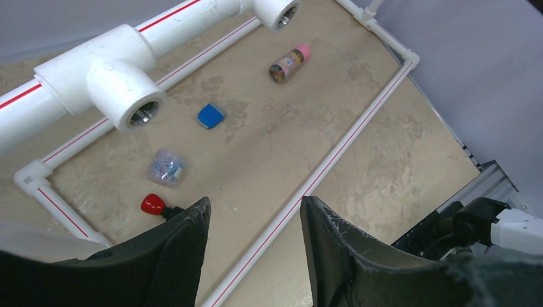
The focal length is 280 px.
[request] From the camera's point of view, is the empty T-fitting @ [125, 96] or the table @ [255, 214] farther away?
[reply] The table
